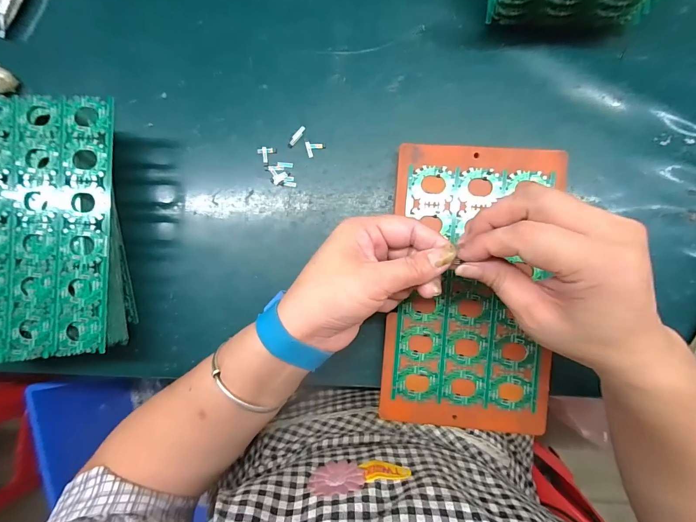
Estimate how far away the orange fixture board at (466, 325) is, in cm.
28.6
